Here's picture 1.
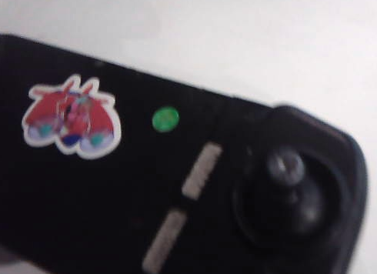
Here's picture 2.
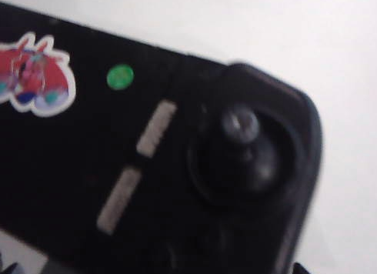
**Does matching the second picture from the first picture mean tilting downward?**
yes

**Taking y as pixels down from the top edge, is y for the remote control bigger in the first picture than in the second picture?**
yes

